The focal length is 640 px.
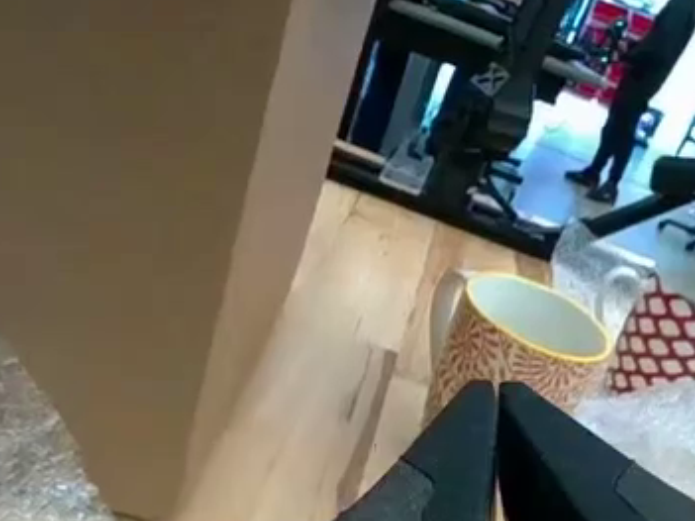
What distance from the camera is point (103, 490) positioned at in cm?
26.0

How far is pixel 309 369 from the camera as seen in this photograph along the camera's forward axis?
15.54 inches

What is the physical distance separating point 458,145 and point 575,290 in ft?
0.687

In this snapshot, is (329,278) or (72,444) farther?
(329,278)

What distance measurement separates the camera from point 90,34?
0.194 meters

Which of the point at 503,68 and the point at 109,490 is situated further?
the point at 503,68

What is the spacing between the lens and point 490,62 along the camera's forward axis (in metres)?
0.732

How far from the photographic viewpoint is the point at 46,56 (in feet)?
0.650

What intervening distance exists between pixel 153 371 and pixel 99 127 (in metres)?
0.085

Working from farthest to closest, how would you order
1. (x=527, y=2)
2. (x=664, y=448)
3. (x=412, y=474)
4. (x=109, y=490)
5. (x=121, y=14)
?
(x=527, y=2), (x=664, y=448), (x=109, y=490), (x=121, y=14), (x=412, y=474)

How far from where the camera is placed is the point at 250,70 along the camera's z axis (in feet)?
0.632

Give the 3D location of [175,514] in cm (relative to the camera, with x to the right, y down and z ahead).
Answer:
(-6.9, 10.3, 26.6)

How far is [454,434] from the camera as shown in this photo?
0.080 metres

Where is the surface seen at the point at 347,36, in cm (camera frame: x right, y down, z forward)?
(0.1, -11.1, 33.0)

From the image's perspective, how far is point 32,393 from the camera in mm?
236

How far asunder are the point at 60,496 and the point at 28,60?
0.139 metres

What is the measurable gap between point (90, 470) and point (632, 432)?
1.039 ft

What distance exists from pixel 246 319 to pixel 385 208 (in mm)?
418

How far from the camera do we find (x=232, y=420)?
1.091ft

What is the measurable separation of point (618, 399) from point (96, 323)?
0.359m

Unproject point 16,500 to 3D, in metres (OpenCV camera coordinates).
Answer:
(-0.105, 0.077, 0.218)

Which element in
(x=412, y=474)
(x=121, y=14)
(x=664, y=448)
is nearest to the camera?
(x=412, y=474)
